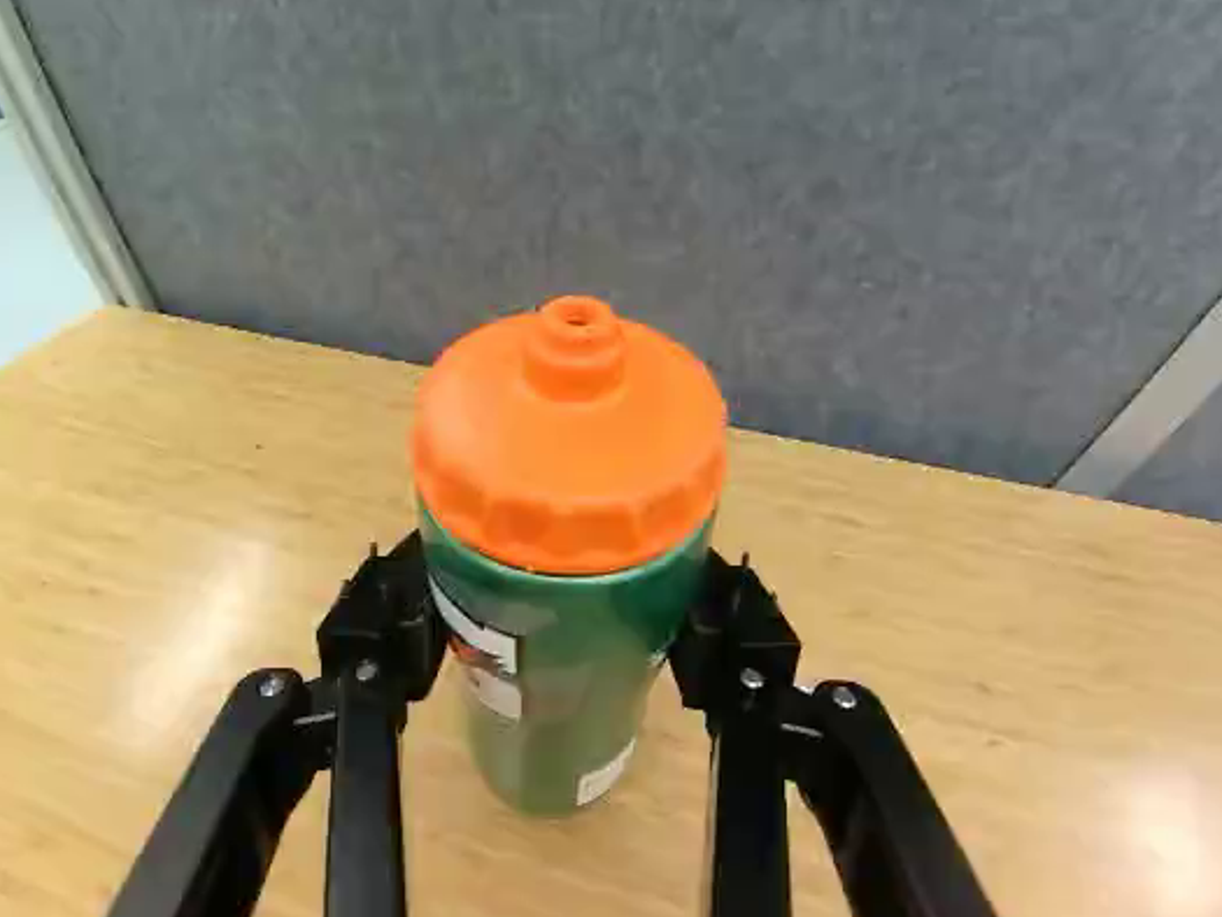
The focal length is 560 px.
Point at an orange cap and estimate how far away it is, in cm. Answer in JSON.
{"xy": [569, 434], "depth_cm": 11.2}
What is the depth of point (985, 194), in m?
0.32
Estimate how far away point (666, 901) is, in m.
0.23
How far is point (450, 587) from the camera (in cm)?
13.1
